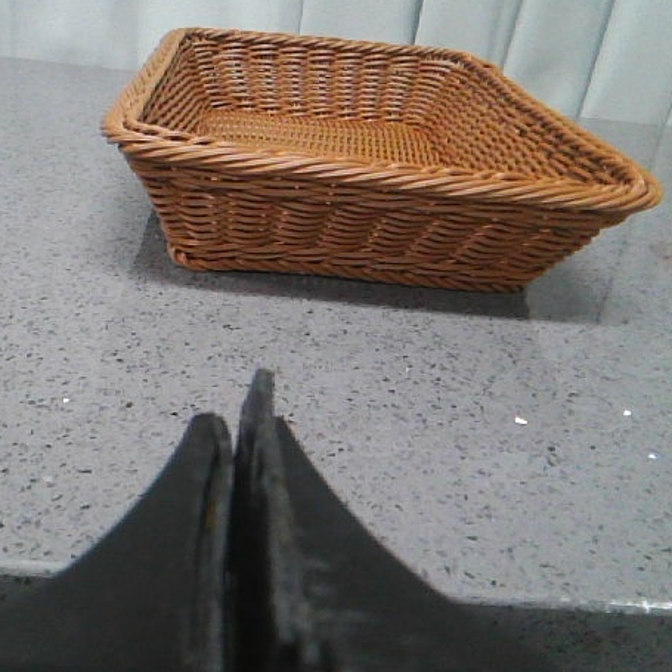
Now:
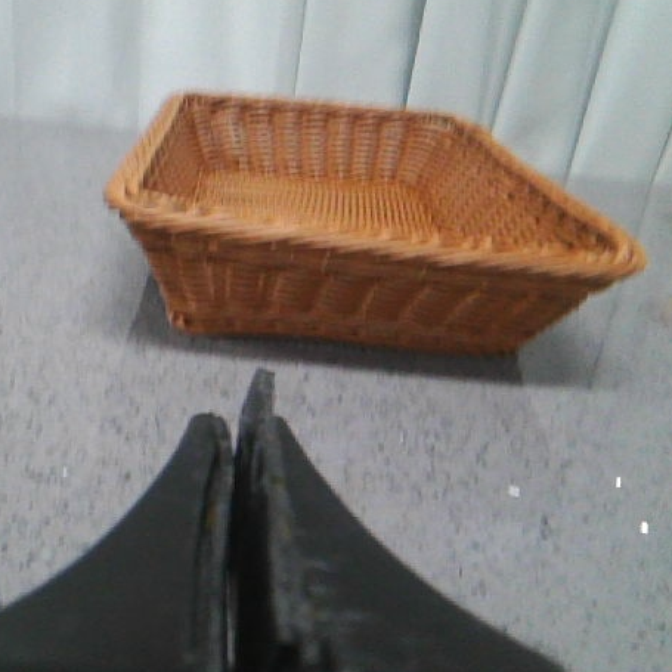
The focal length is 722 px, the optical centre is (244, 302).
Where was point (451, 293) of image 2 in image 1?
[459, 224]
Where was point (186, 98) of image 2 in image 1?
[187, 33]
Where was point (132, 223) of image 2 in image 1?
[130, 154]
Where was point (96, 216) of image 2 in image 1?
[96, 152]
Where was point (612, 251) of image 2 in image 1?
[627, 184]
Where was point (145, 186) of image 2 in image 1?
[144, 120]
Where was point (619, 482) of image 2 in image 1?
[628, 412]
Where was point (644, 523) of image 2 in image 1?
[652, 452]
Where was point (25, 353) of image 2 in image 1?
[24, 286]
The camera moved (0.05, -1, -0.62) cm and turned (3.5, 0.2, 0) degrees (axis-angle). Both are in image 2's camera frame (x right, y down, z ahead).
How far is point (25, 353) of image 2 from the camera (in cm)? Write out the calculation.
In image 1: (24, 286)
Lens distortion: small
With the camera's turn undone = (24, 286) rotated by (-3.5, -0.2, 0) degrees = (21, 330)
Shift in y = 330 - 353 = -23 px
Pixels from centre = 330 - 302 = 28 px
Depth = (focal length · move down - pixels from centre · move ahead) / shift = (722 · (-1) - 28 · (-0.62)) / (-23) = (-722 - (-17.36)) / (-23) = -704.64 / (-23) = 30.6 cm
